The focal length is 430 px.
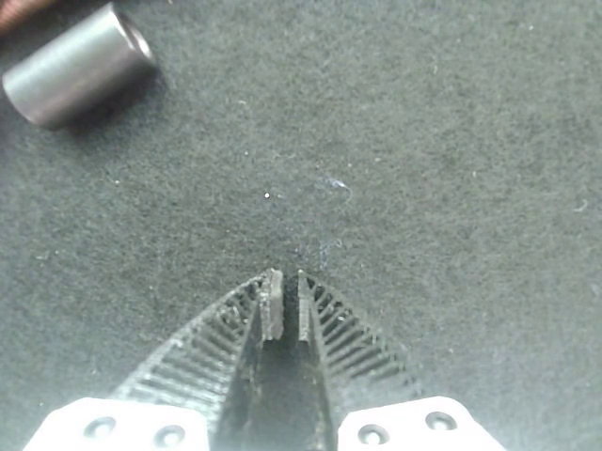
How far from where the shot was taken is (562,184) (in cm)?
12.6

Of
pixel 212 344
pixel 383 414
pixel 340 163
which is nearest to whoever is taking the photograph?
pixel 383 414

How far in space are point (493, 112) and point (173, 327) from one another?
0.119m

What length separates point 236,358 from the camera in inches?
4.08

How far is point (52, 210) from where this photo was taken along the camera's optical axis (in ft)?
0.460

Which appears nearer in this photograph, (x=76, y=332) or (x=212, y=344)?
(x=212, y=344)

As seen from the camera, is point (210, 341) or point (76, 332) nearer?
point (210, 341)

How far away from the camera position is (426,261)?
0.430ft

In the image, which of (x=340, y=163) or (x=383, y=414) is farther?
(x=340, y=163)

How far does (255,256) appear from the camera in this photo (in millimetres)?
135

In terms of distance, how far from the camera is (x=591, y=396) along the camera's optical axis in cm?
13.0

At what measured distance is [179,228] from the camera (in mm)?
137

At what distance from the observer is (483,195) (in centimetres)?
12.8

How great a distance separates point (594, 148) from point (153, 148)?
0.436 ft

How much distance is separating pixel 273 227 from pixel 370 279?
3.4 centimetres

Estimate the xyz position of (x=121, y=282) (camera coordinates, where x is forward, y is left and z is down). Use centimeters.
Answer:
(14.0, 5.7, 2.1)

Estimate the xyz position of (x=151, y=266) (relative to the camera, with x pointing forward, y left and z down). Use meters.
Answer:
(0.139, 0.047, 0.015)

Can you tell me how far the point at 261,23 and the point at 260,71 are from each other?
0.014m

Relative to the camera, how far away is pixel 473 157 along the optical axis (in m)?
0.128

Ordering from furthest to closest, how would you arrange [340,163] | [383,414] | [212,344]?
[340,163], [212,344], [383,414]

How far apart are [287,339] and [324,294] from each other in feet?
0.080

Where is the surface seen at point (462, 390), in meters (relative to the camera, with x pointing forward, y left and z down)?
(0.133, -0.052, 0.053)

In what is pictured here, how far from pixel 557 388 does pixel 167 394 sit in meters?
0.115
